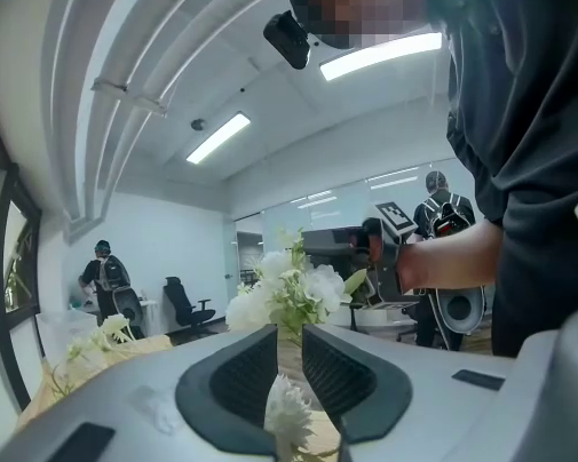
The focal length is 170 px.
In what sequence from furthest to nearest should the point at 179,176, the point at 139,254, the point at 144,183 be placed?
the point at 179,176 > the point at 144,183 > the point at 139,254

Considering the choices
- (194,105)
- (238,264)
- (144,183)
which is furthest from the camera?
(238,264)

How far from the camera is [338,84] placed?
6.111ft

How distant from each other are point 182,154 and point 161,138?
0.538 metres

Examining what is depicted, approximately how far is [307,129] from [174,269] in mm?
3241

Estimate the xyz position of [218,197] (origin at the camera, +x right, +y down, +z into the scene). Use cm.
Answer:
(-161.7, -78.4, 375.5)

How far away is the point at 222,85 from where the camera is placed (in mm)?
1600

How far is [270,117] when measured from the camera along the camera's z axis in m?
2.322

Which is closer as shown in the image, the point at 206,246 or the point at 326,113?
the point at 326,113

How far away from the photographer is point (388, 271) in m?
0.194

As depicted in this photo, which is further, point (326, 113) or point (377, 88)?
point (326, 113)

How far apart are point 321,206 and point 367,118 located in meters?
1.604

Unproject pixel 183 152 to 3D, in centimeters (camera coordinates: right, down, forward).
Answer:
(-175.9, -133.7, 251.5)

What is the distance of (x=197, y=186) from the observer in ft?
10.886

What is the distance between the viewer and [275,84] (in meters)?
1.787

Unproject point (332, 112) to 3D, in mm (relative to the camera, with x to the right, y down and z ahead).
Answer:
(664, -1829, 2342)

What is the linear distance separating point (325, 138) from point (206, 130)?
1.848 metres

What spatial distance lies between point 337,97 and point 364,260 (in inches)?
108.63

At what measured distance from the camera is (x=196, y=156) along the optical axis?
2.285 meters

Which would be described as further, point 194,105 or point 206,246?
point 206,246

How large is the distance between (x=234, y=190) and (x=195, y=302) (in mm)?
2413

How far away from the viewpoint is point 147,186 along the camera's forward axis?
7.973ft

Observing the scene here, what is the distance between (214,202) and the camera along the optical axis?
3.634 metres
